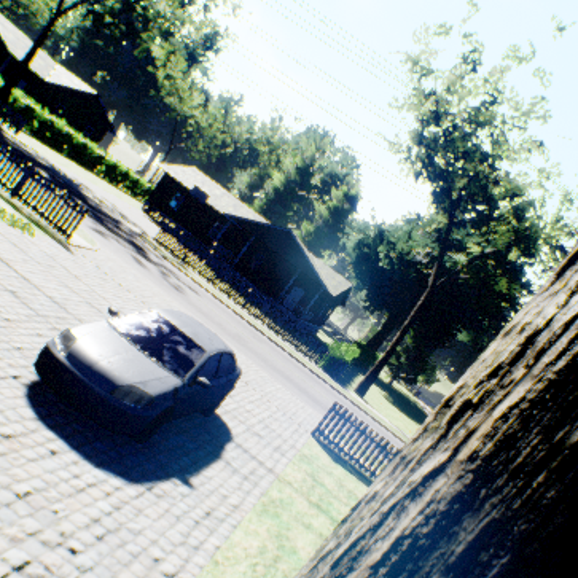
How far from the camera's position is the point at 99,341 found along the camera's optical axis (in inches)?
306

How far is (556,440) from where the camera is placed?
1.20 meters

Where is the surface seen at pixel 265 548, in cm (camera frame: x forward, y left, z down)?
(731, 34, 389)

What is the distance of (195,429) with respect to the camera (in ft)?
32.2

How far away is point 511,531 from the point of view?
3.78 ft

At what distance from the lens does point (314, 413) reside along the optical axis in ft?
59.8

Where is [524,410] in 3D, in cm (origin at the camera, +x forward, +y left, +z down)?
(128, -62, 32)

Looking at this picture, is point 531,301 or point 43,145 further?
point 43,145

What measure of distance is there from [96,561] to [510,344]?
512 centimetres

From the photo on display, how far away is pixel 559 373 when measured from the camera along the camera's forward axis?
1272 mm

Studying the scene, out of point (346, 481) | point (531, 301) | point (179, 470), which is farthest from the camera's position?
point (346, 481)

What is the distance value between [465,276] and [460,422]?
3272 centimetres

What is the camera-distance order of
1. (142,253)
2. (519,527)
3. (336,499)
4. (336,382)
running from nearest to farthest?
(519,527), (336,499), (142,253), (336,382)

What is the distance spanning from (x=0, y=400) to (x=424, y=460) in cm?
670

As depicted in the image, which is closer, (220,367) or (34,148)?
(220,367)

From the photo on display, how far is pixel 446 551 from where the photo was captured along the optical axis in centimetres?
122

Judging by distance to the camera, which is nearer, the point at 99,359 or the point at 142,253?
the point at 99,359

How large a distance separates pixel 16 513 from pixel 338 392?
2324 centimetres

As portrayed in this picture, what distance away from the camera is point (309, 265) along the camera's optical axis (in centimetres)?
4357

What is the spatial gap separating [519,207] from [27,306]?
3003 centimetres

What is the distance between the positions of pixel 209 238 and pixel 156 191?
280 inches

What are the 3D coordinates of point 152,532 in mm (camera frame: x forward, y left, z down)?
(6024, 1637, 2957)

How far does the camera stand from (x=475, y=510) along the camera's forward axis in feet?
4.01
